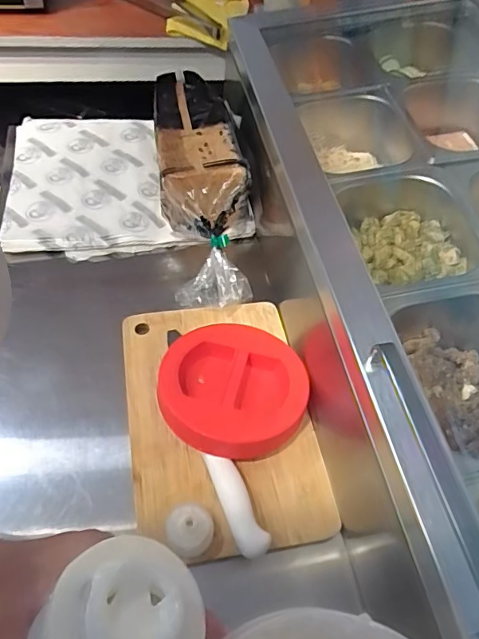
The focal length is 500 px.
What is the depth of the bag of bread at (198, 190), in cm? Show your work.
Endpoints: (195, 72), (216, 306)
Actual span ~ 33.6 cm
Span in pixels = sqrt((216 - 195)**2 + (306 - 72)**2) = 235 px
Depth = focal length * actual span / span in pixels = 500 * 33.6 / 235 = 71.5 cm
